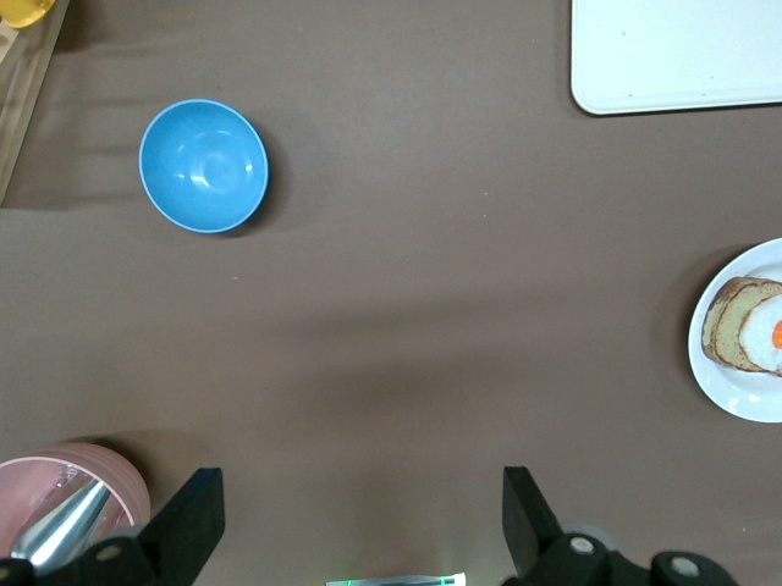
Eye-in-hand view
Input: If the gripper fingers can only open to 5 cm, is the blue bowl at (202, 155) narrow enough to fit between them?
1. Yes
2. No
Output: 2. No
Input: Left or right: which way does the small white plate at (750, 396) travel to reach the blue bowl at (202, 155) in this shot?
1. left
2. right
Output: 1. left
Input: With respect to the blue bowl at (202, 155), is the fried egg on the right or the left as seen in the photo?
1. right
2. left
Output: 1. right
Input: which way does the fried egg move in the image to get to the blue bowl at (202, 155), up or down?
1. up
2. down
Output: 1. up
Input: The blue bowl at (202, 155) is the goal: which vertical direction on screen gets the small white plate at (750, 396) there?
1. up
2. down
Output: 1. up
